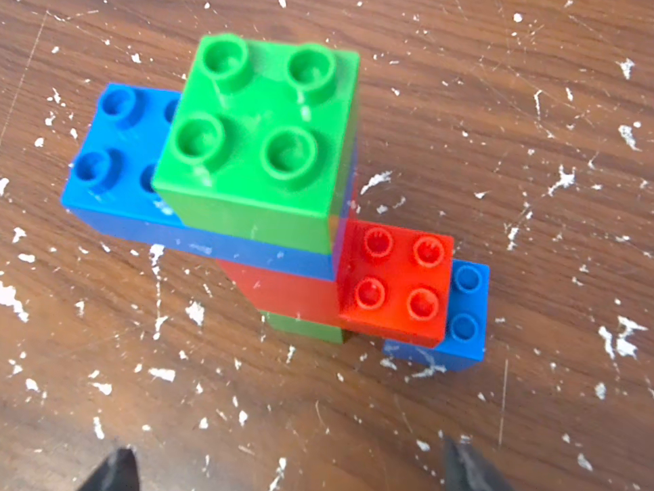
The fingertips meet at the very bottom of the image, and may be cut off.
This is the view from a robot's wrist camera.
(1) Along the gripper frame's vertical axis, how far is the giraffe seen at 274,200 from where the gripper points?
Solution: 2.2 inches up
(2) What translation, sideways and vertical only, points the jaws at the long blue head brick seen at 112,150?
Solution: 1.5 inches to the left, 2.1 inches up
(3) How far in front of the tool tip does the long blue head brick seen at 112,150 sit along the approach axis, ignoring sideways offset?
Solution: ~1.4 inches
(4) Euclidean distance, fingertips → the blue leg seen at 467,313?
Solution: ~3.5 inches
